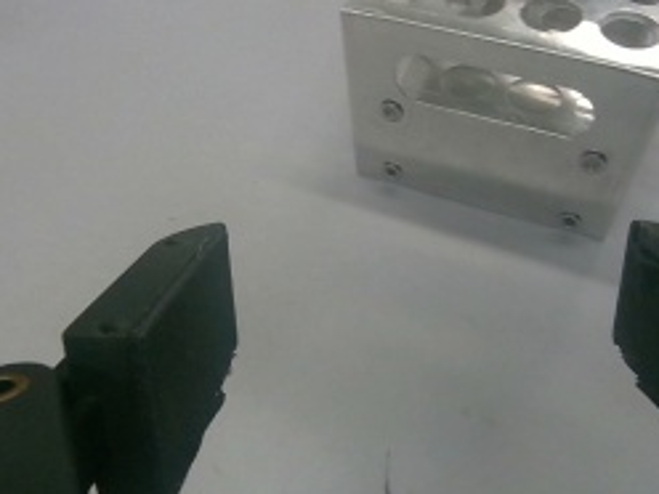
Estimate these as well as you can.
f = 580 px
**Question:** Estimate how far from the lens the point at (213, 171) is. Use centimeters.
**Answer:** approx. 25.1 cm

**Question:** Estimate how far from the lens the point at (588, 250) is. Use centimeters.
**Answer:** approx. 20.5 cm

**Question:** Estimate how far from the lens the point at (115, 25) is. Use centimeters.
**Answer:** approx. 32.5 cm

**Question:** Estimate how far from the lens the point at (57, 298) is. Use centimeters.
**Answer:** approx. 21.9 cm

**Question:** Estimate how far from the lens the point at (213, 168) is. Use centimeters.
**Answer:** approx. 25.1 cm

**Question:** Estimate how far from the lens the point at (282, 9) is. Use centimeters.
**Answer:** approx. 32.0 cm

